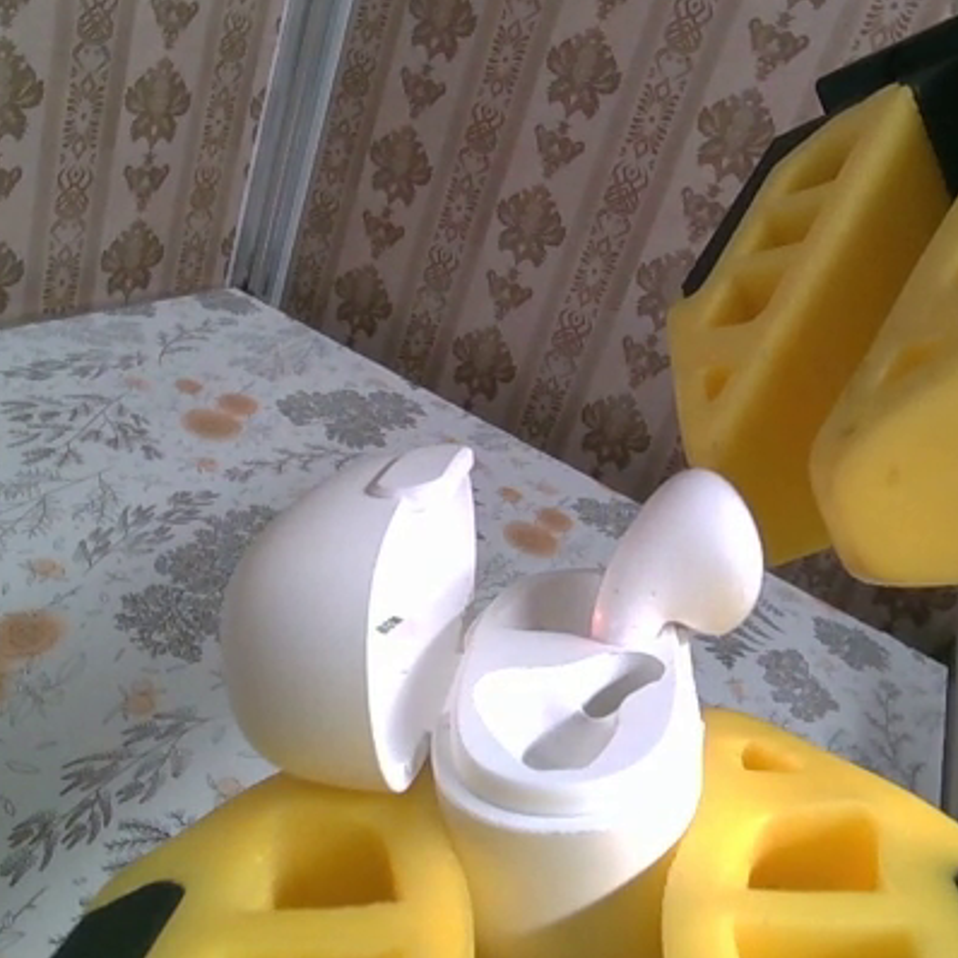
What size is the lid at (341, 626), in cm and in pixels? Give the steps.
Real size ≈ 2.7 cm
Edge pixels: (309, 777), (378, 455)
Size in the image = √((378 - 309)² + (777 - 455)²) = 329 px
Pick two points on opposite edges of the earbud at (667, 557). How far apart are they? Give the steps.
Real size ≈ 1.3 cm
Edge pixels: (612, 557), (761, 557)
Size in the image = 761 - 612 = 149 px
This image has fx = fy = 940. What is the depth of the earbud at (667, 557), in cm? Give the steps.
Distance from the camera = focal length × real size / size in the image = 940 × 1.3 / 149 = 8.2 cm
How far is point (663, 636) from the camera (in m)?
0.083
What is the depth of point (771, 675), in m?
0.617
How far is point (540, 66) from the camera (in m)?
0.787
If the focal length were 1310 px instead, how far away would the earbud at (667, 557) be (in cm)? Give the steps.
Distance from the camera = focal length × real size / size in the image = 1310 × 1.3 / 149 = 11.4 cm
